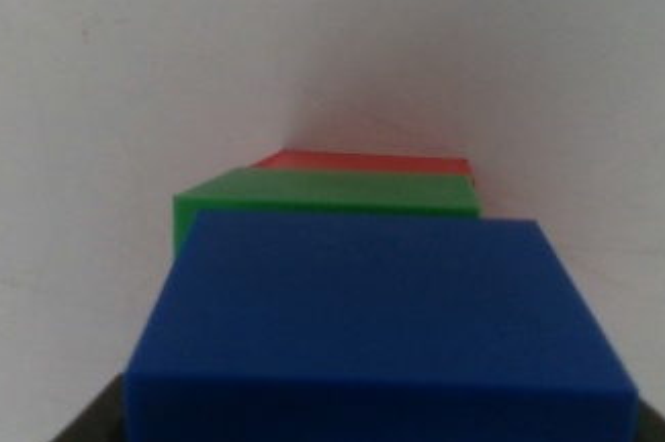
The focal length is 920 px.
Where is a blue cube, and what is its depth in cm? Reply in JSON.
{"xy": [381, 395], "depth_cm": 9.7}
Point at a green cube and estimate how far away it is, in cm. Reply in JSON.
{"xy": [332, 199], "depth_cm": 16.3}
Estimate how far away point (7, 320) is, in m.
0.25
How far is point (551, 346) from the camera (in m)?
0.11
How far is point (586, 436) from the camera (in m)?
0.10
